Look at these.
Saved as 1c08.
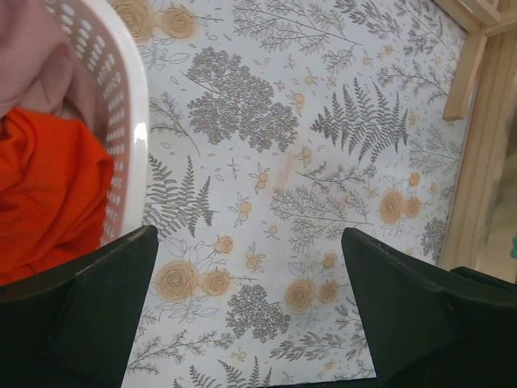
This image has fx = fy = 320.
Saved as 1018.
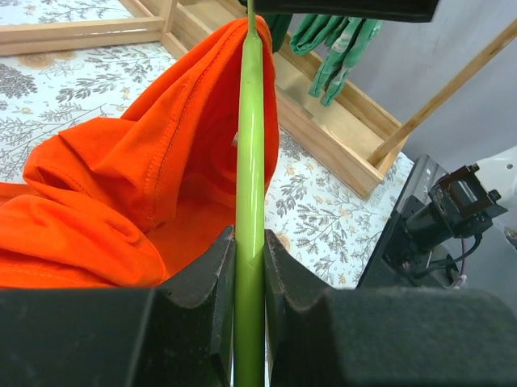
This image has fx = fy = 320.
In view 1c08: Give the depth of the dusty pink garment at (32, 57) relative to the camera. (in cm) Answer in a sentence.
It's about 17.6 cm away.
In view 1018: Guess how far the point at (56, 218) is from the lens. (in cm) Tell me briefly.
Close to 21.3 cm.
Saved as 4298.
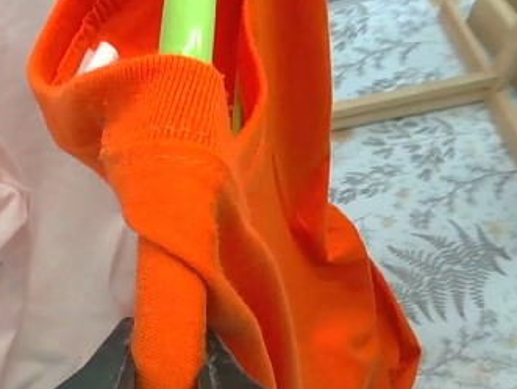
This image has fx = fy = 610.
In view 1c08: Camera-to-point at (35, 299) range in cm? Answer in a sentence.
The depth is 6.8 cm.
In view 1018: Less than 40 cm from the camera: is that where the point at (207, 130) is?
Yep.
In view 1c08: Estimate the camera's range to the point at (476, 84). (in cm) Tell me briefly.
47.0 cm or so.
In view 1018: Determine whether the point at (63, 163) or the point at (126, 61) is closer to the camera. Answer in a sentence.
The point at (63, 163) is closer.
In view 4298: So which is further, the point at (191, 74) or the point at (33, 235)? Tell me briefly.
Looks like the point at (33, 235).
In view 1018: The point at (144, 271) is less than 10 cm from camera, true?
Nope.
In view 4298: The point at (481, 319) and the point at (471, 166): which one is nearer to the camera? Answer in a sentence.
The point at (481, 319) is closer.
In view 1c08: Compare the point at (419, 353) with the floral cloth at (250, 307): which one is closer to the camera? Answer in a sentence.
I'd say the point at (419, 353).
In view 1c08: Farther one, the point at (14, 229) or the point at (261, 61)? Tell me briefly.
The point at (261, 61), by depth.
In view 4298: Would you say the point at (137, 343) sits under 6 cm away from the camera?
Nope.
